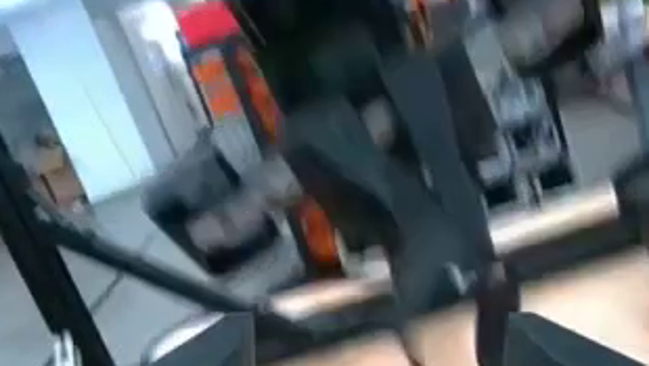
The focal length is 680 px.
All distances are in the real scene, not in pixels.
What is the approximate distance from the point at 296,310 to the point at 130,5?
185.74 inches

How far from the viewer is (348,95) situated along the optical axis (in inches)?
9.55

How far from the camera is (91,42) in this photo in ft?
16.607

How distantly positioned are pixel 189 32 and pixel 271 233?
2.275 metres

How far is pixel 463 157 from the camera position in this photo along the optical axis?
21.7 centimetres

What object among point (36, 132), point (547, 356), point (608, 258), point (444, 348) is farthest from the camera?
point (36, 132)

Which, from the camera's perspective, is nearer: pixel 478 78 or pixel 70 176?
pixel 478 78

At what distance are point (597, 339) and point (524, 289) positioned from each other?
12.7 centimetres

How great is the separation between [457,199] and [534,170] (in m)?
2.061

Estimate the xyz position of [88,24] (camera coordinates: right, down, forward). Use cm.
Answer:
(-174.7, -117.2, 504.0)

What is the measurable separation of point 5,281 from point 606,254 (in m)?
4.629

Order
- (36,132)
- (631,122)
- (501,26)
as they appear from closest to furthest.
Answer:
(501,26)
(631,122)
(36,132)

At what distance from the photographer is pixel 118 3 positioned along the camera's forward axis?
5.030m

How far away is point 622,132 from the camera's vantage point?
3.269 metres

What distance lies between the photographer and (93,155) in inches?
204.80

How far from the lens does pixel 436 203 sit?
20.8 centimetres

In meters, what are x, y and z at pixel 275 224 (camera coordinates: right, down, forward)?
(-0.020, 0.017, 0.269)

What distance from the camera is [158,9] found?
503.9cm

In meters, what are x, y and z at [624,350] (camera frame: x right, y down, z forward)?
(0.229, 0.128, 0.512)

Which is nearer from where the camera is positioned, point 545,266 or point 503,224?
point 545,266

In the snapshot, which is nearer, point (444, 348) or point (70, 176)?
point (444, 348)

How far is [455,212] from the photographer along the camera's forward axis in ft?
0.667

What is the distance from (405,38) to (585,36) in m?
0.070
